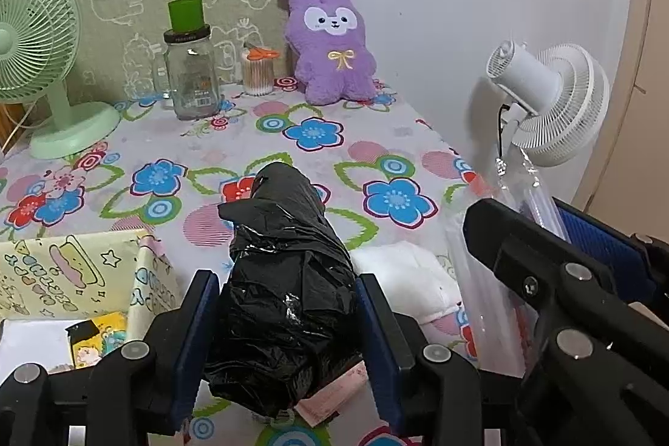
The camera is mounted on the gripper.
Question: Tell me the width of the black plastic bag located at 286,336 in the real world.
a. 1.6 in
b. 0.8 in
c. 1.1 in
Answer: a. 1.6 in

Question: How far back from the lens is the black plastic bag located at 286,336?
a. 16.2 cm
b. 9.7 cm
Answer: b. 9.7 cm

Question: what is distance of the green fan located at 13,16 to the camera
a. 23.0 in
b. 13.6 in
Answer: b. 13.6 in

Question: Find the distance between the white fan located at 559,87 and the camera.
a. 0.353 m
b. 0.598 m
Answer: b. 0.598 m

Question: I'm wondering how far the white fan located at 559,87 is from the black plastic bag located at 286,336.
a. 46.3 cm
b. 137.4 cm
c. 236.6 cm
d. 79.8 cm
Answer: d. 79.8 cm

